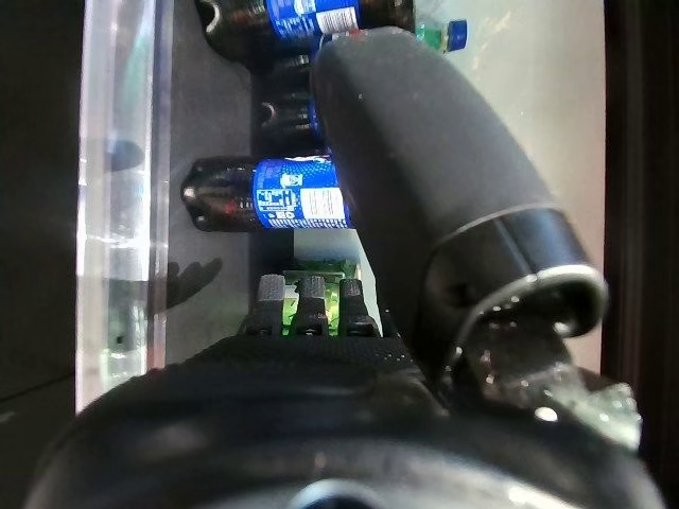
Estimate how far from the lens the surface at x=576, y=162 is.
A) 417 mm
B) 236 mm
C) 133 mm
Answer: A
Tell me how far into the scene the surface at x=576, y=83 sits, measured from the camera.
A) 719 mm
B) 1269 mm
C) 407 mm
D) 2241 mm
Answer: C
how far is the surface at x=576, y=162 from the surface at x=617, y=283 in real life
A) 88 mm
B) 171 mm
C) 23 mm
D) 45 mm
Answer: B
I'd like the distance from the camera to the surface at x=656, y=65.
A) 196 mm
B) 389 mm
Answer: B
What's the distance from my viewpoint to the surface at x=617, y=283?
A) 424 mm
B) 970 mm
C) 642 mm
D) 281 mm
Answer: A
